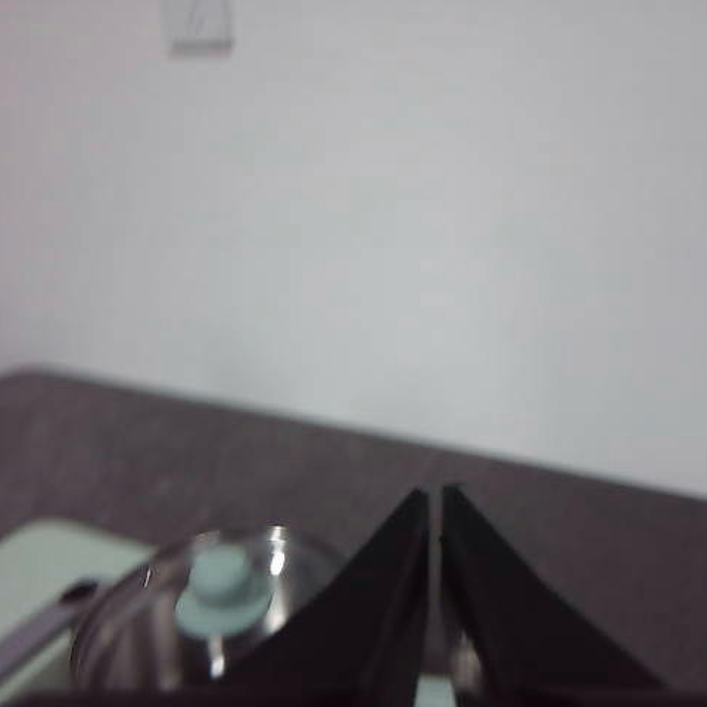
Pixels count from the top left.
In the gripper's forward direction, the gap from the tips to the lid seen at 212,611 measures 17 centimetres.
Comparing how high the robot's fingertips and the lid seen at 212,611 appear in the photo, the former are higher.
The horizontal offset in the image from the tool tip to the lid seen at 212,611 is 11 centimetres left.
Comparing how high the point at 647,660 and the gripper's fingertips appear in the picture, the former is lower.
